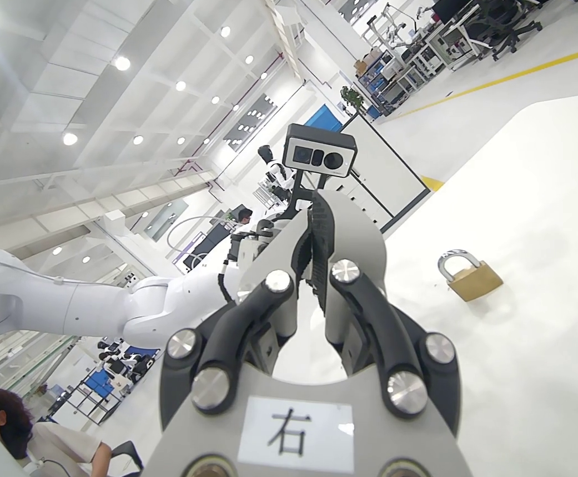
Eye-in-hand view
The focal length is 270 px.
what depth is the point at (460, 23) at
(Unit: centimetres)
I'd say 313 cm.

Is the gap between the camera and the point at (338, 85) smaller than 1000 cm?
Yes

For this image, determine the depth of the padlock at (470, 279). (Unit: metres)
That's 0.28 m.

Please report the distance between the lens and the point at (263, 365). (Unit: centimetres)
That's 8 cm.

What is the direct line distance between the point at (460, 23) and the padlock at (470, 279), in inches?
The distance is about 183 in.

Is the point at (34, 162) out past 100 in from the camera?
Yes

